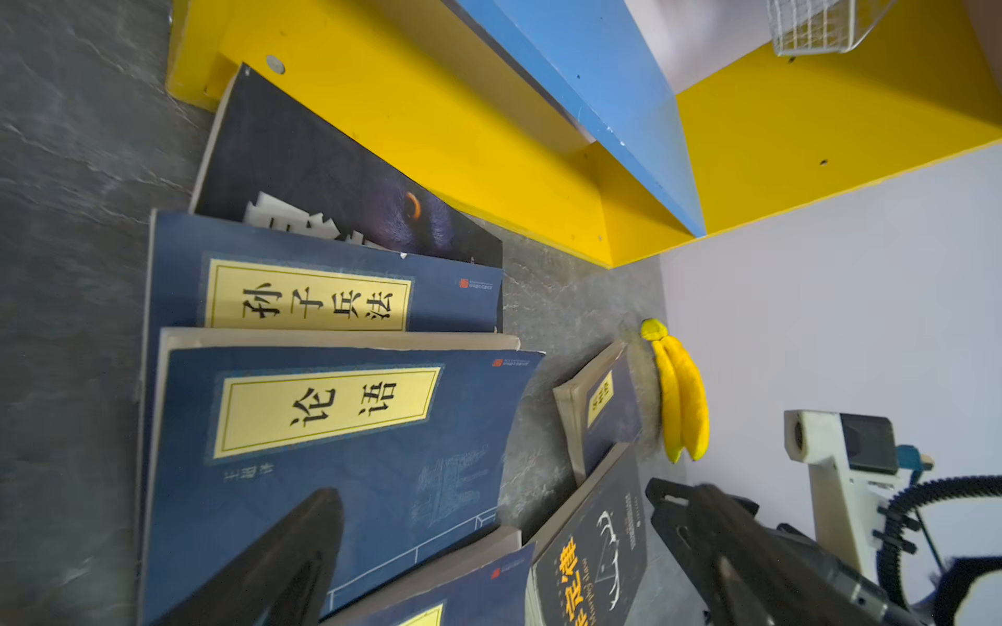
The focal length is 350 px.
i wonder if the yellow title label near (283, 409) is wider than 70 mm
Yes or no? No.
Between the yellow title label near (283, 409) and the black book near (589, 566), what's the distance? 306 mm.
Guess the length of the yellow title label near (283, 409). 92 mm.
